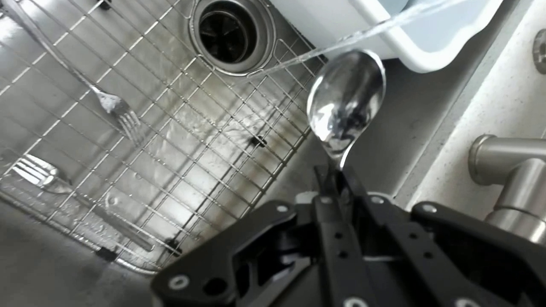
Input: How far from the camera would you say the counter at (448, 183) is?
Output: 30.4 cm
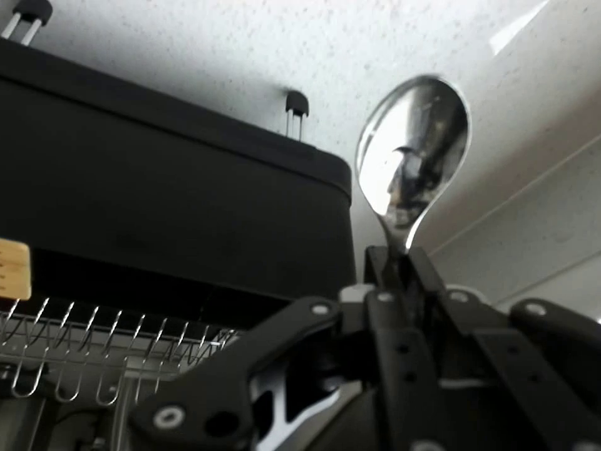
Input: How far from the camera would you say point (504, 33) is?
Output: 33.6 cm
